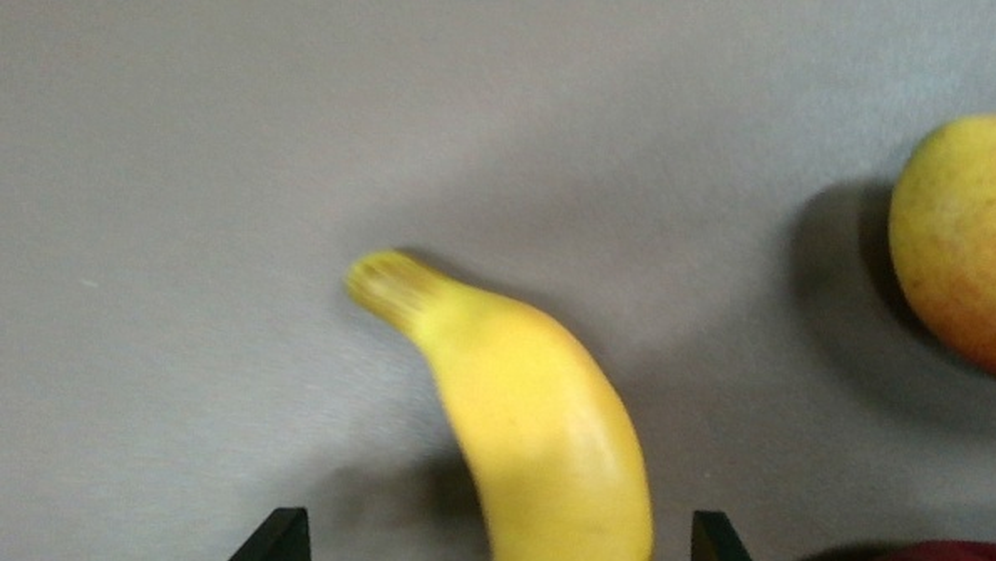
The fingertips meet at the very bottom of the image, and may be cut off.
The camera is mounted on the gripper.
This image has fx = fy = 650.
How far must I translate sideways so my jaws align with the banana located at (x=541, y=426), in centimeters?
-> 1.0 cm right
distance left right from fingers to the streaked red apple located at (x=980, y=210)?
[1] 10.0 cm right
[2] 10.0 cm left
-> [1] 10.0 cm right
